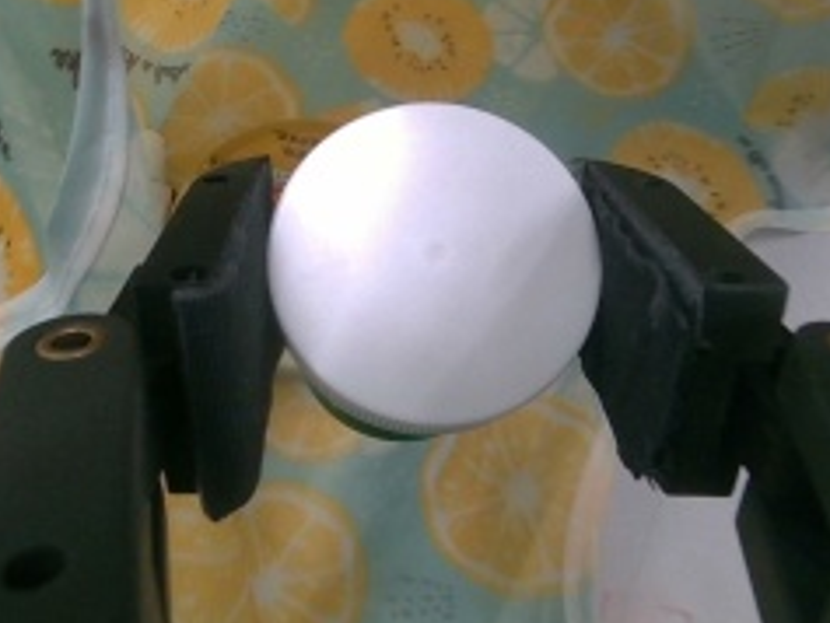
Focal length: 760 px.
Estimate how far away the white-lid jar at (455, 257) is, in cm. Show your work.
Real size: about 3.8 cm
Endpoints: (277, 317), (589, 213)
Size in pixels = sqrt((589 - 277)^2 + (317 - 213)^2) = 329 px
Distance from the camera = focal length * real size / size in pixels = 760 * 3.8 / 329 = 8.8 cm
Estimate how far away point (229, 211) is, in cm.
8.7
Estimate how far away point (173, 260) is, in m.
0.077
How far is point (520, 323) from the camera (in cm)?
8.3
